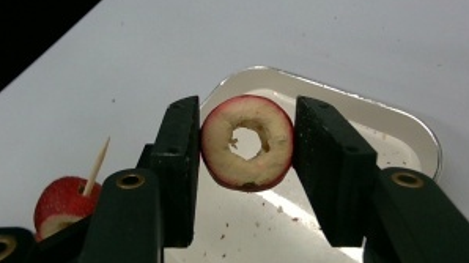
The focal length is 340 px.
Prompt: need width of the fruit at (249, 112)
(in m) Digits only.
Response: 0.022

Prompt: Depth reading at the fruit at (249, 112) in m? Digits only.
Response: 0.084

